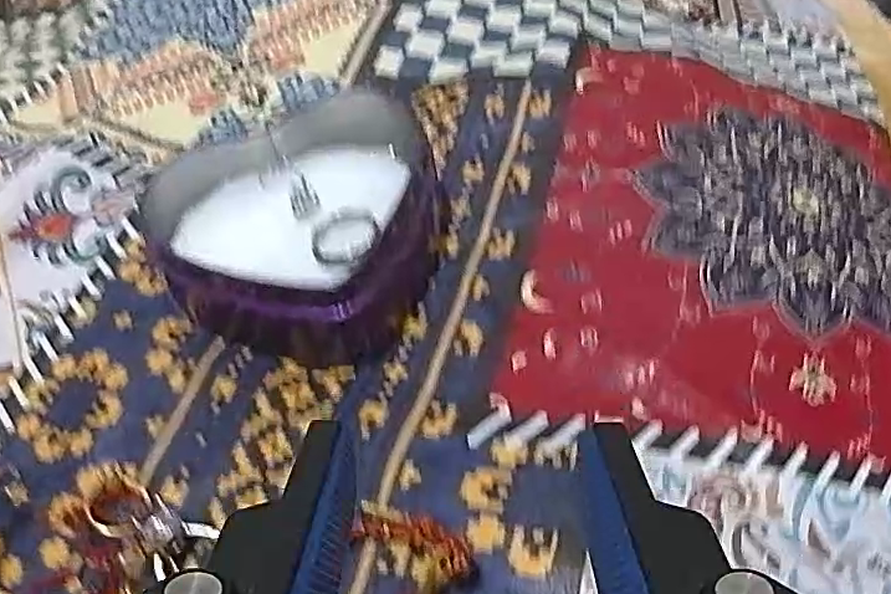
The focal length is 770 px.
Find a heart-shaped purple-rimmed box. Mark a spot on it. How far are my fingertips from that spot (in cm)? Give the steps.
Where the fingertips would meet: at (462, 469), depth ≈ 12.9 cm
Heart-shaped purple-rimmed box: at (353, 318), depth ≈ 21.2 cm
Forward = object depth - fingertip depth = 21.2 - 12.9 = 8.3 cm
Right of the fingertips ≈ -3.0 cm
Down from the fingertips ≈ -2.0 cm
Straight-line distance = √(forward² + right² + down²) = √(8.3² + (-3.0)² + (-2.0)²) = 9.0 cm
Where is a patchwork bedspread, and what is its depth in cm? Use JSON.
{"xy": [705, 240], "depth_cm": 23.9}
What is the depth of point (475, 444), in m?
0.197
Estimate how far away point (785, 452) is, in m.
0.182
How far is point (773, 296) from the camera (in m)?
0.221
